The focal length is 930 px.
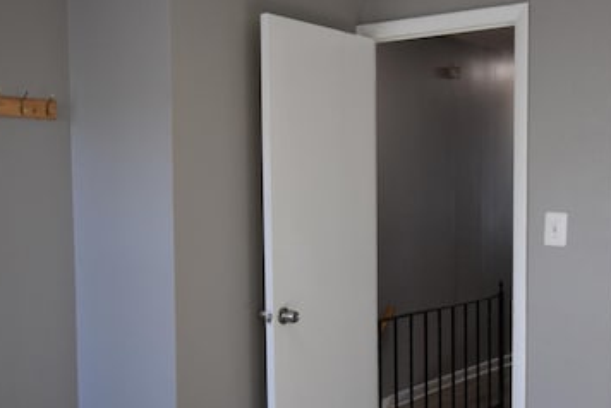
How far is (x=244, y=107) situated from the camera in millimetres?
3457

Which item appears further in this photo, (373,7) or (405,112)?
(405,112)

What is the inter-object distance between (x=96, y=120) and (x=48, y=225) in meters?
0.42

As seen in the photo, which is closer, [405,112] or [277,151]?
[277,151]

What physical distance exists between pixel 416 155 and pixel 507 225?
4.42 ft

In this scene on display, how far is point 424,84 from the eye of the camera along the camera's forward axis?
6083 mm

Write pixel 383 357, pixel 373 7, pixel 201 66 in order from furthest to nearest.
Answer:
1. pixel 383 357
2. pixel 373 7
3. pixel 201 66

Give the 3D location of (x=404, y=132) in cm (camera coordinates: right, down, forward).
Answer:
(63, -45, 591)

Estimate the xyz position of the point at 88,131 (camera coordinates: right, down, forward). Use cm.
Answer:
(-79, -26, 347)

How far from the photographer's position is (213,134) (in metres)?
3.33

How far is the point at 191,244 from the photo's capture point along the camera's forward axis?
10.6 feet

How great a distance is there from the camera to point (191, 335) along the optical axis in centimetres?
324

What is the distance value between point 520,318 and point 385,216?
2.30 metres

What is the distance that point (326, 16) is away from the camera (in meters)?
3.83

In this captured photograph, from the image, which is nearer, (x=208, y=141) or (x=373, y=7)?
(x=208, y=141)

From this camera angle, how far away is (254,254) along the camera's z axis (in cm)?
351

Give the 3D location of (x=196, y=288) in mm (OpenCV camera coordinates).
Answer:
(-379, 297, 3268)

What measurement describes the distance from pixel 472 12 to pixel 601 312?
4.11ft

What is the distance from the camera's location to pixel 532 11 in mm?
3476

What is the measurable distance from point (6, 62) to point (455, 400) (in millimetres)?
3681

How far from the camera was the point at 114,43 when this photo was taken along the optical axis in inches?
133

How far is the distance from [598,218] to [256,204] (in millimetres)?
1254

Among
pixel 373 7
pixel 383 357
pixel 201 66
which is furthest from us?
pixel 383 357
